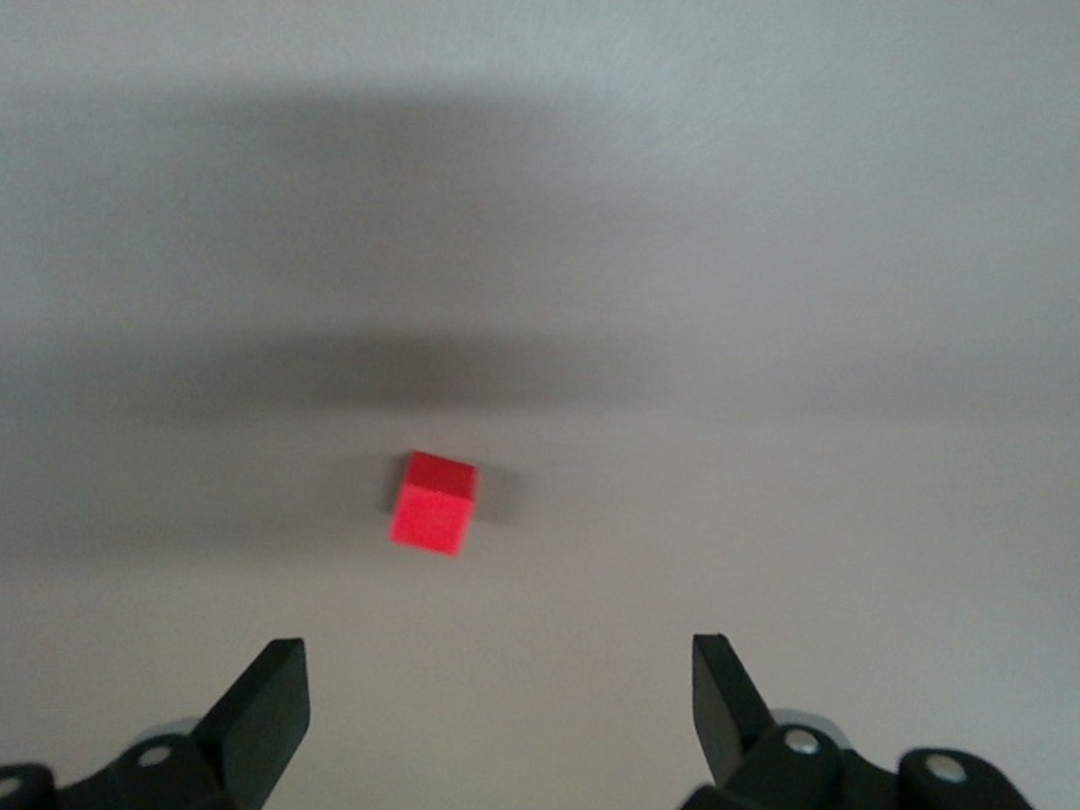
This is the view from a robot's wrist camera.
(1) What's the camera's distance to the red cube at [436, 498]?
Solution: Approx. 0.32 m
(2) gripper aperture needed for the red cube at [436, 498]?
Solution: Approx. 0.04 m
